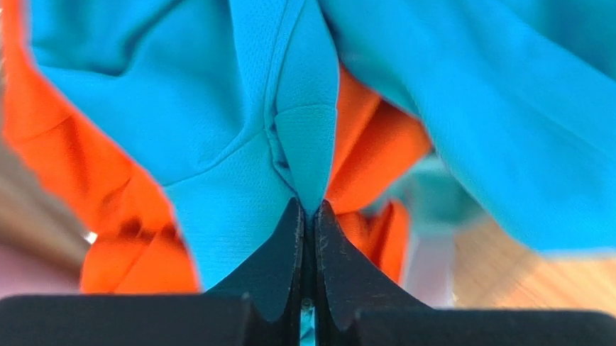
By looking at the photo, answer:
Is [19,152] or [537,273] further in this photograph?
[537,273]

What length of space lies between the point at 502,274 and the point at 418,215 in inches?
4.66

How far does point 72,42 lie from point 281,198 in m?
0.107

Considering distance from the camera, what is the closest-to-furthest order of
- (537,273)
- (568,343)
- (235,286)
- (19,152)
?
(568,343), (235,286), (19,152), (537,273)

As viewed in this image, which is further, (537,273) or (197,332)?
(537,273)

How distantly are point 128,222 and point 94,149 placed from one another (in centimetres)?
4.1

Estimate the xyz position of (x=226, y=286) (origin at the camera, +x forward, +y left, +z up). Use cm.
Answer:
(8.0, 1.4, -1.9)

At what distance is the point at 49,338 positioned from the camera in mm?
32

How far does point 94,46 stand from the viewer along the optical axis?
0.181m

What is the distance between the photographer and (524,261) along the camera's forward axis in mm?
304

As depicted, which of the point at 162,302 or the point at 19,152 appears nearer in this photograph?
the point at 162,302

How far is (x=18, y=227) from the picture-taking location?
10.60 inches

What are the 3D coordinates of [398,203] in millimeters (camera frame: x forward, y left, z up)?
(215, -42, -14)

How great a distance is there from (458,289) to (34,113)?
0.264 metres

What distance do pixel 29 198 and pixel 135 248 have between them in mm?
96

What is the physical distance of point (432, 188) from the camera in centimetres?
22.5

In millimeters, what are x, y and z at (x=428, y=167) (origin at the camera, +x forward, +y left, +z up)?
(220, -57, 3)

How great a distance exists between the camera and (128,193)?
0.235 meters

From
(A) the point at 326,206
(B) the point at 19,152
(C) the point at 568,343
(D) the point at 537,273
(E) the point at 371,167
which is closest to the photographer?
(C) the point at 568,343

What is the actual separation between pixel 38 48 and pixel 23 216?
13.3 cm

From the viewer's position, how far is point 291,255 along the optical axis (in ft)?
0.320

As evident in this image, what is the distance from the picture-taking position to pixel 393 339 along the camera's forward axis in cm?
3.2

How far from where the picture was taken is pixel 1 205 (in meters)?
0.267
